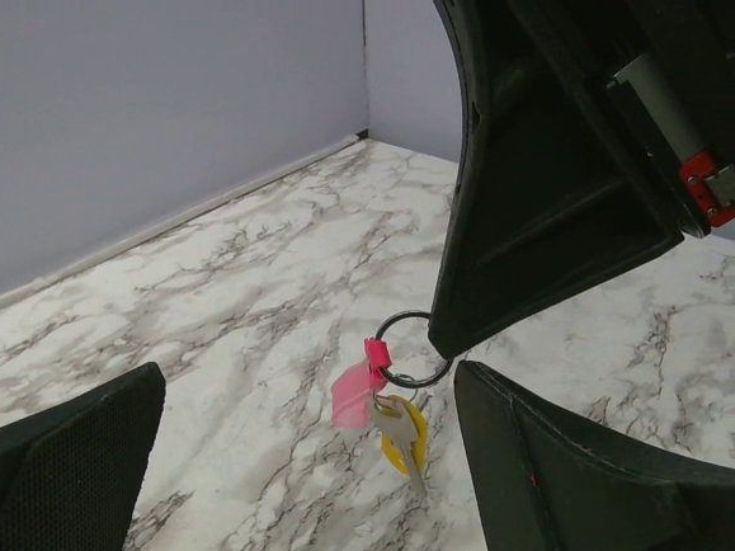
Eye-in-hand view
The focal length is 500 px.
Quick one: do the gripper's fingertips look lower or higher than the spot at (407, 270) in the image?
Lower.
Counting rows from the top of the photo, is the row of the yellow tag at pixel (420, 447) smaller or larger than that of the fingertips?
Larger.
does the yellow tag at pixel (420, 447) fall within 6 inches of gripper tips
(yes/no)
Yes.
